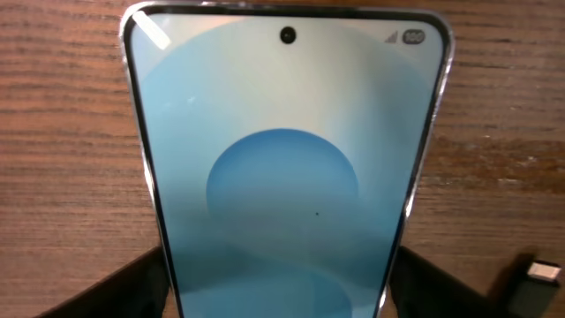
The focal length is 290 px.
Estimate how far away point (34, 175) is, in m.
0.083
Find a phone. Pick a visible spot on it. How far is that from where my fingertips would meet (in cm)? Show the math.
Where the fingertips would meet: pixel (280, 261), depth: about 9.5 cm
Phone: pixel (287, 93), depth: about 6.3 cm
Forward = object depth - fingertip depth = 6.3 - 9.5 = -3.2 cm
Right of the fingertips: about 0.2 cm
Down from the fingertips: about -4.8 cm
Straight-line distance = sqrt(forward^2 + right^2 + down^2) = sqrt((-3.2)^2 + 0.2^2 + (-4.8)^2) = 5.8 cm
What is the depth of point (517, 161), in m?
0.084
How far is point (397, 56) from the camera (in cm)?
6.1
